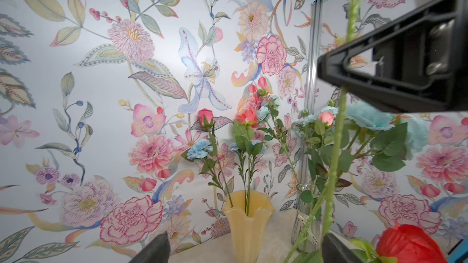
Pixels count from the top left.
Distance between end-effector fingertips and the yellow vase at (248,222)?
0.35 m

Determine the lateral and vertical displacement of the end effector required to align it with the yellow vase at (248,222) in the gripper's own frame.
right 0.01 m, down 0.26 m

